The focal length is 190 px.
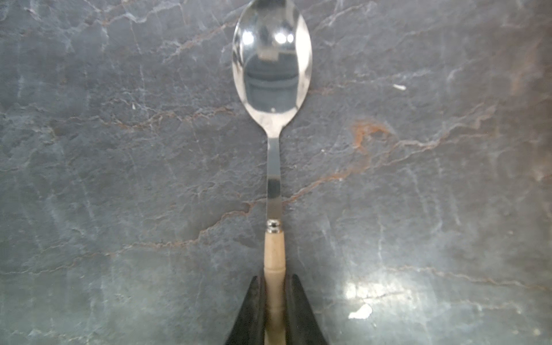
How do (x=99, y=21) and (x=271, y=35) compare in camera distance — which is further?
(x=99, y=21)

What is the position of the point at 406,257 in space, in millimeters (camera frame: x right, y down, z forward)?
(65, 38, 94)

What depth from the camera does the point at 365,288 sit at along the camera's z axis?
9.5cm

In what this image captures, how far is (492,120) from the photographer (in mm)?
91

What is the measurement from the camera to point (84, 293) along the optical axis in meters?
0.11

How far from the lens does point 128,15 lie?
0.10m

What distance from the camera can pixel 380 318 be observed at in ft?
0.31

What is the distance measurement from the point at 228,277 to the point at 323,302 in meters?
0.05

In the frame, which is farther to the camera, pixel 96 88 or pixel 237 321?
pixel 96 88

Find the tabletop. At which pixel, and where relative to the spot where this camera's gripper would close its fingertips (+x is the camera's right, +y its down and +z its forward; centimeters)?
[119, 179], offset (-8.3, -4.8, 0.9)

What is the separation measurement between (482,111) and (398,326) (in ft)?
0.34

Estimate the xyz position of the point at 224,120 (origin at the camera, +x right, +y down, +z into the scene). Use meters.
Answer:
(-0.026, -0.026, 0.100)

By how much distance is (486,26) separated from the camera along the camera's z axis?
3.60 inches

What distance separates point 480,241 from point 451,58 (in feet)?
0.27

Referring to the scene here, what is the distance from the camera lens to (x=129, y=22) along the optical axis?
0.10m

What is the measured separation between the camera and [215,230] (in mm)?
101

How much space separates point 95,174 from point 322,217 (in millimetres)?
124

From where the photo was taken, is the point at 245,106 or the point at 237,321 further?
the point at 245,106
